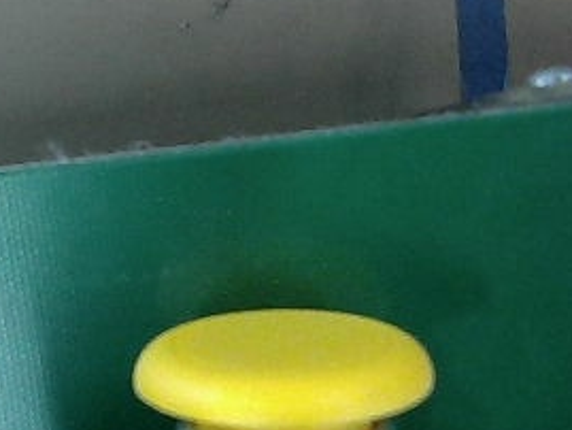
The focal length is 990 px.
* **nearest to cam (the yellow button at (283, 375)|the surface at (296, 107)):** The yellow button at (283, 375).
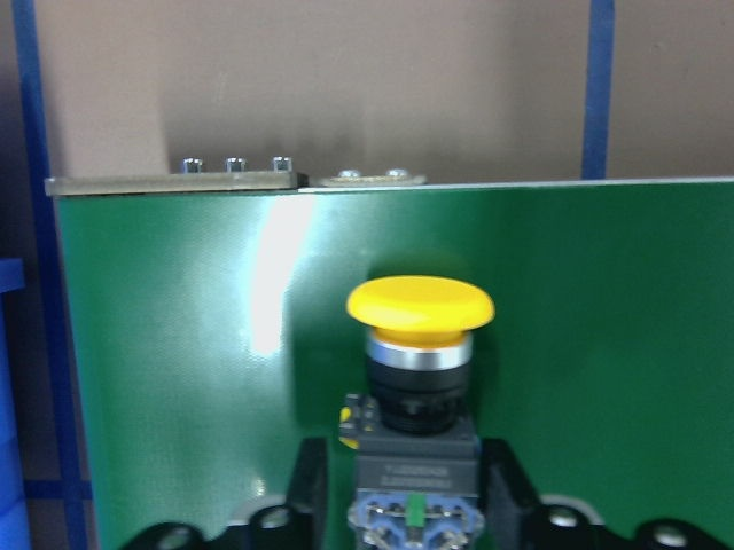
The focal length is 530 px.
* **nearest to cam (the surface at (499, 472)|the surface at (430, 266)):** The surface at (499, 472).
